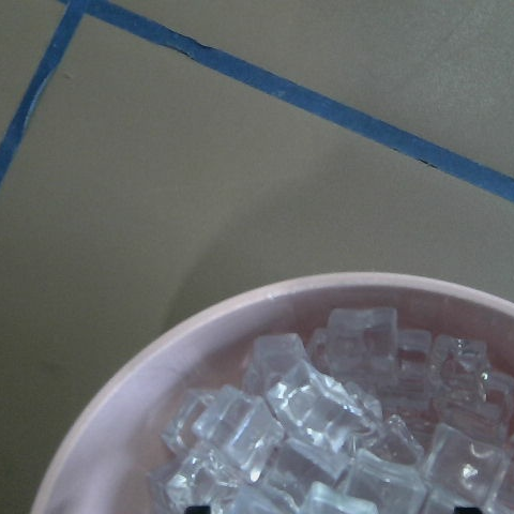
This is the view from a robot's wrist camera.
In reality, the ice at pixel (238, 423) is 27 millimetres wide.
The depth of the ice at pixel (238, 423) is 176 millimetres.
